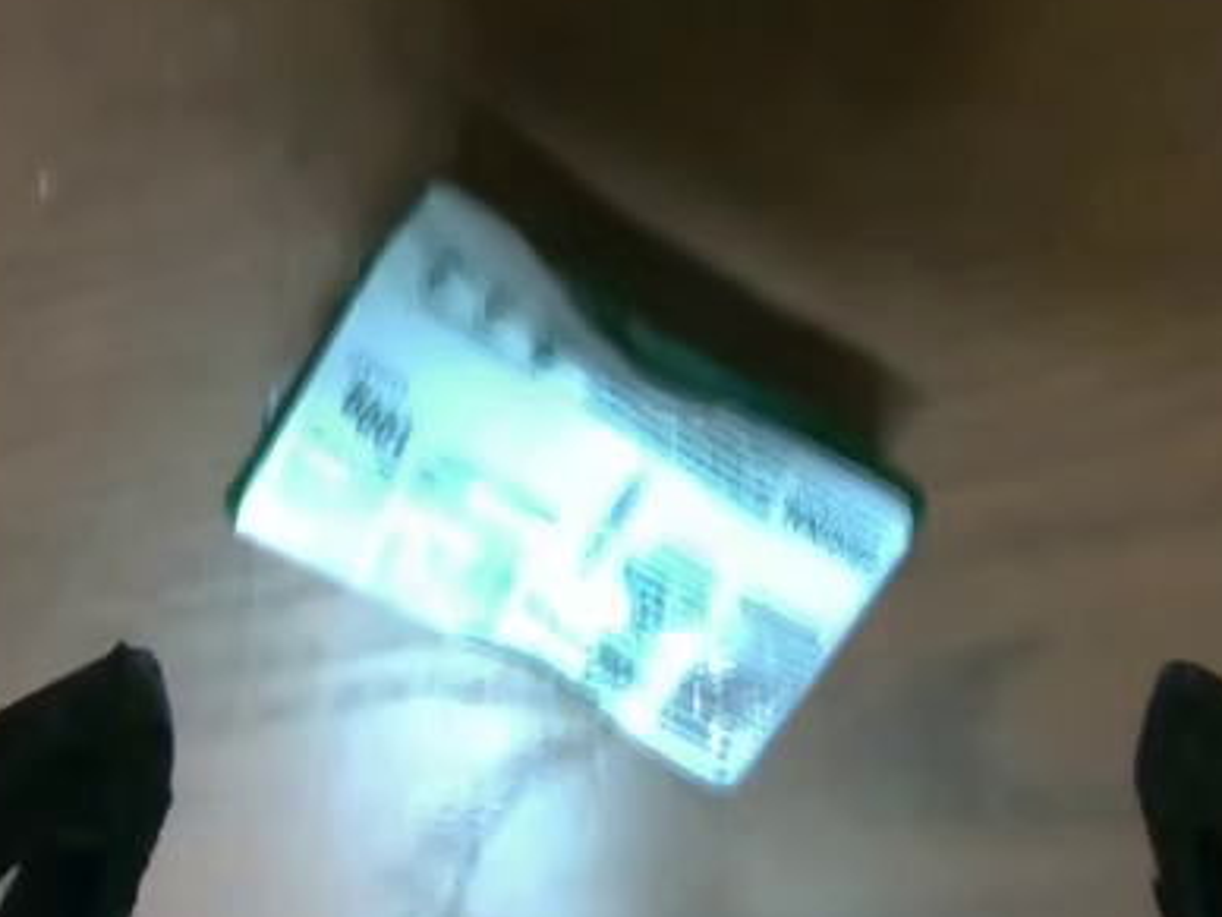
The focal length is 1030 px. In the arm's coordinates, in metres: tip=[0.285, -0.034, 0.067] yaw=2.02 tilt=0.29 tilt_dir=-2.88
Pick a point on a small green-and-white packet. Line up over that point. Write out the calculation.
Small green-and-white packet: at (571, 534)
Spot straight below the gripper: (634, 565)
Gap right in the image ≈ -0.009 m
Gap up in the image ≈ 0.004 m
Image right, in the arm's axes = (cos(yaw), sin(yaw)) = (cos(2.02), sin(2.02)) = (-0.434, 0.901)
Image up, in the arm's axes = (-sin(yaw), cos(yaw)) = (-0.901, -0.434)
Move = gap right × image right + gap up × image up = -0.009 × (-0.434, 0.901) + 0.004 × (-0.901, -0.434) = (0.000, -0.010) m
Goal = tip + move = (0.285, -0.034) + (0.000, -0.010) = (0.285, -0.044) m
Distance to move = √(0.000² + (-0.010)²) = 0.010 m
Already lined up (within 0.02 m)? 0.010 < 0.02, so yes
